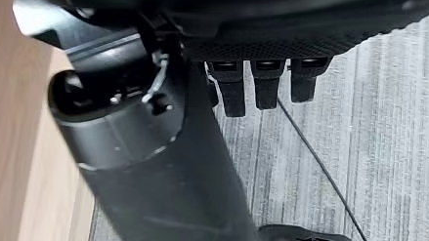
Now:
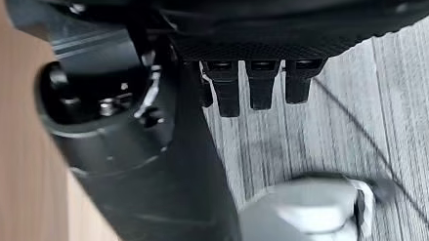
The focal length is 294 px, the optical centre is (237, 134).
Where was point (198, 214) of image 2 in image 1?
on the gripper
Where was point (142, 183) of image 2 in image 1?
on the gripper
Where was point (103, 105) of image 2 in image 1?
on the gripper
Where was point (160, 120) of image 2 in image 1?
on the gripper
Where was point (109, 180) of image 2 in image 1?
on the gripper
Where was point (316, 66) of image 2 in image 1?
on the gripper
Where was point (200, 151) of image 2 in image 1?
on the gripper
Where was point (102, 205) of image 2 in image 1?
on the gripper
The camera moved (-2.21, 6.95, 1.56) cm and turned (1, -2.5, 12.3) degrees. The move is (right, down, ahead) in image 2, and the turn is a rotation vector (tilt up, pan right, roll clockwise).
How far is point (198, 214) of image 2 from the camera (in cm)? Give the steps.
Match in image 1: it moves with the camera, so can't triangulate
Depth by eye ≈ 7.5 cm
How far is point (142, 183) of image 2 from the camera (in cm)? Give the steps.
Match in image 1: it moves with the camera, so can't triangulate
Depth by eye ≈ 6.1 cm
